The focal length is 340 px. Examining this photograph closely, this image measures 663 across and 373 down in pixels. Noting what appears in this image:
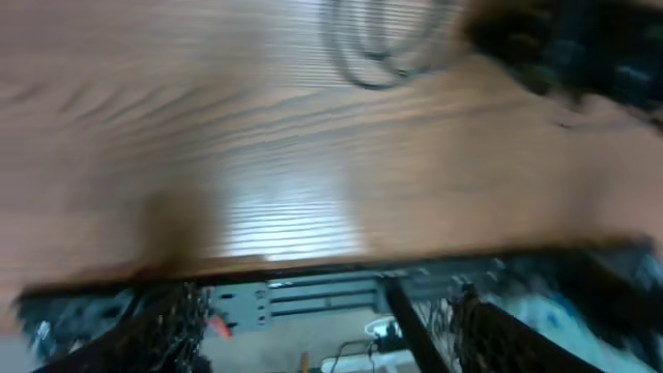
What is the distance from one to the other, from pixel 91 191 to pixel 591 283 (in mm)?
549

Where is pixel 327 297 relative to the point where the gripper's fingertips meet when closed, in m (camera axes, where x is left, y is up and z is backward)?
(0.005, -0.098, -0.305)

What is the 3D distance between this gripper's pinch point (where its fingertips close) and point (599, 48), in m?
0.252

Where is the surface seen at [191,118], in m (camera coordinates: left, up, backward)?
(0.132, 0.064, -0.313)

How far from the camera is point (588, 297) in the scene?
14.68 inches

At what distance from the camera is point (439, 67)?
339 mm

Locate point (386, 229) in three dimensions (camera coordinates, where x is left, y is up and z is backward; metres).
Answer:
(-0.065, -0.050, -0.402)

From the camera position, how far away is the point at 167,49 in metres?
0.288

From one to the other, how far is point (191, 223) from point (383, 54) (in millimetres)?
260

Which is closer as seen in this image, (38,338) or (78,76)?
(78,76)

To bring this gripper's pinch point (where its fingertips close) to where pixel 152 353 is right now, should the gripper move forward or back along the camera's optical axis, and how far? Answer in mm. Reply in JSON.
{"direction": "back", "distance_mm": 22}

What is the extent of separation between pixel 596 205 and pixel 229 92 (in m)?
0.485

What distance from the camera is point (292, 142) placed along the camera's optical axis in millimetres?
340

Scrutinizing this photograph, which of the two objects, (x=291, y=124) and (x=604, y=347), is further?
(x=604, y=347)

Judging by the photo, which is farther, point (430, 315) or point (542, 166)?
point (430, 315)

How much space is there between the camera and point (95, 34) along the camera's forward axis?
0.901 ft

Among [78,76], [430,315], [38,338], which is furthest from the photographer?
[430,315]

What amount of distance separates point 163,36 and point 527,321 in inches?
21.42

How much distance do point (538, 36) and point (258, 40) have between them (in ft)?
0.736

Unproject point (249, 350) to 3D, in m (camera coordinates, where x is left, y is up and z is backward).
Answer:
(0.104, -0.204, -0.418)

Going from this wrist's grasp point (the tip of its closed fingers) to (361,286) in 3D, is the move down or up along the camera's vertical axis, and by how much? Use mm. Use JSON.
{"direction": "down", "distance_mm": 85}

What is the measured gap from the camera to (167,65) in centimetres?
29.3

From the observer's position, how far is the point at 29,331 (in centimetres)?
33.9

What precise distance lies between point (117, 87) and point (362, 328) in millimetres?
386

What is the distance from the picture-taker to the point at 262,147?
337 mm

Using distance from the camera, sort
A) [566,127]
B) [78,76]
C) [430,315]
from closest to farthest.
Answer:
[78,76]
[566,127]
[430,315]

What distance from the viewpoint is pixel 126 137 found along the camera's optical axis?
30.9 cm
